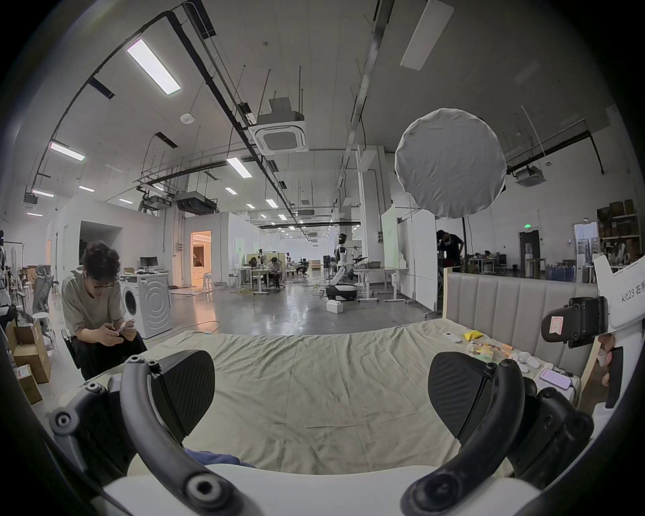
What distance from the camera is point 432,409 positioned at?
16.58 inches

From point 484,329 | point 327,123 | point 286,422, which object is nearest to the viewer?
point 286,422

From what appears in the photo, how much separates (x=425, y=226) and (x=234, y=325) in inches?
140.52

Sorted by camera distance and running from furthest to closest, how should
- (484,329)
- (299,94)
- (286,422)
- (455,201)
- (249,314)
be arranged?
1. (299,94)
2. (249,314)
3. (455,201)
4. (484,329)
5. (286,422)

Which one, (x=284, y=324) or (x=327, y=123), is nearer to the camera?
(x=284, y=324)

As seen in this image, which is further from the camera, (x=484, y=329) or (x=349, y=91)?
(x=349, y=91)

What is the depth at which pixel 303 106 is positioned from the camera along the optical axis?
13.992 ft

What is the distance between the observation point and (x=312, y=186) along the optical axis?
28.113 feet

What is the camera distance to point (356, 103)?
329.2 centimetres

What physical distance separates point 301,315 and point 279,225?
17.730ft

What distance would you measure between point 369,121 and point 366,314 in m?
5.528

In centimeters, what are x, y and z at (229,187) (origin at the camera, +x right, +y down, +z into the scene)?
(-412.6, -316.3, 748.4)

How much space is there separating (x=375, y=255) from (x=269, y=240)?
4.378 meters

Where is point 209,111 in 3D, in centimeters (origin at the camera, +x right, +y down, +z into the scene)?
(-318.3, -416.1, 368.5)

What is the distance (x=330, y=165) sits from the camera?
7.404 metres

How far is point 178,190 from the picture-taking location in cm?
601.8

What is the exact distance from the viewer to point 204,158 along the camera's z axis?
225.89 inches

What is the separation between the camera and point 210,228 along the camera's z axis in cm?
685.2

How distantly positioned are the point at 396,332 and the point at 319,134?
6.467m

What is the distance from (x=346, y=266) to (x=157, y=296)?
371.4 centimetres

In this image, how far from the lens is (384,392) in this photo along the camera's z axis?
0.563 meters

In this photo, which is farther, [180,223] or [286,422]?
[180,223]

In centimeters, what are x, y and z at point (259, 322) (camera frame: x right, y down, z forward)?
(-102.4, 103.5, 289.0)
